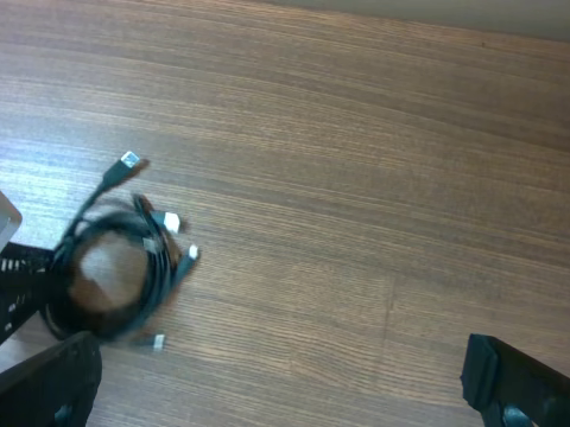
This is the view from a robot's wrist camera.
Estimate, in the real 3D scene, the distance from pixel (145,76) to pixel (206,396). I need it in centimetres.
32.9 centimetres
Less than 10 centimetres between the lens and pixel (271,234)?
No
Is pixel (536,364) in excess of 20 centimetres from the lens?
No
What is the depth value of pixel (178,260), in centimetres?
36.2 centimetres
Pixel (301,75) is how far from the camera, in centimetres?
41.3 centimetres
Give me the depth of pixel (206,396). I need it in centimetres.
33.0 centimetres
